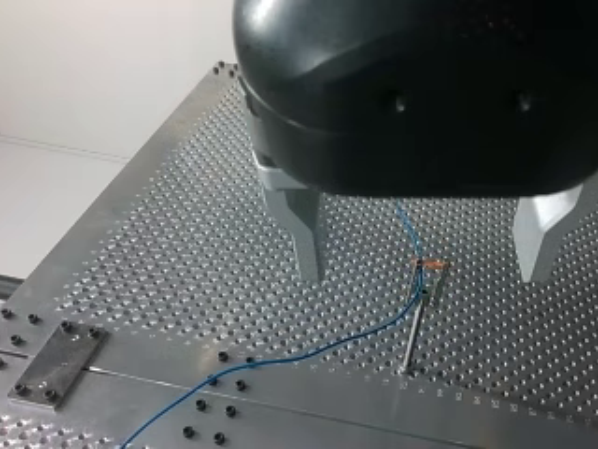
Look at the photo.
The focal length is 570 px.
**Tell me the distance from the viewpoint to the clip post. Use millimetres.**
602 millimetres

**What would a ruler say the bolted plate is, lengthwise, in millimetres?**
94 millimetres

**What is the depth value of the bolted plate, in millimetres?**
583 millimetres

